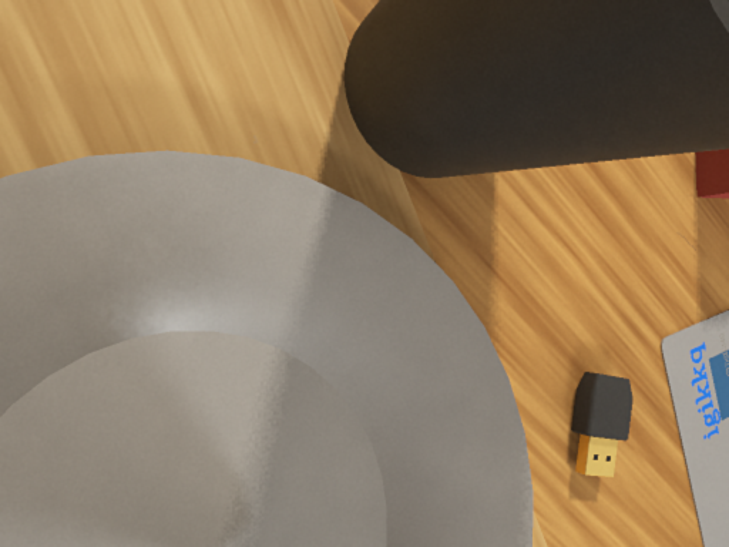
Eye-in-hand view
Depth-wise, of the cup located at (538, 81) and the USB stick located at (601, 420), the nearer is the cup.
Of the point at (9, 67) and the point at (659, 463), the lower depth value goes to the point at (9, 67).
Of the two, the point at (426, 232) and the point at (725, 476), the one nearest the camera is the point at (426, 232).
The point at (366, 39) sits 170 mm from the camera.
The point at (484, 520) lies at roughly 186 mm from the camera.
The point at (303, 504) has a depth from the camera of 173 mm.
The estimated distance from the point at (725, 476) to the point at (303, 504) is 163 mm.
